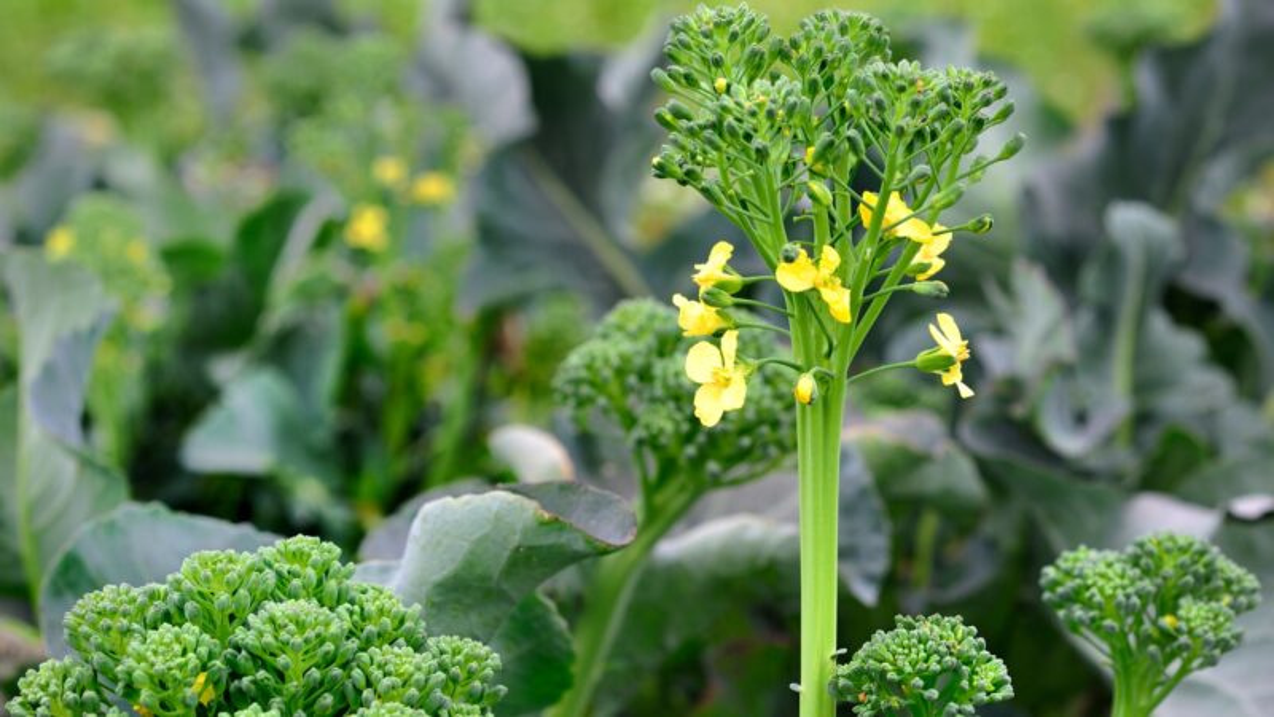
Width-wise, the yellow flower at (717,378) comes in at 15mm.
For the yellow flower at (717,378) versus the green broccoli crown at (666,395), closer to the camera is the yellow flower.
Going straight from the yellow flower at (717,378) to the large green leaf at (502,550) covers 103mm.
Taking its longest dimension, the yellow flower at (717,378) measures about 23mm.
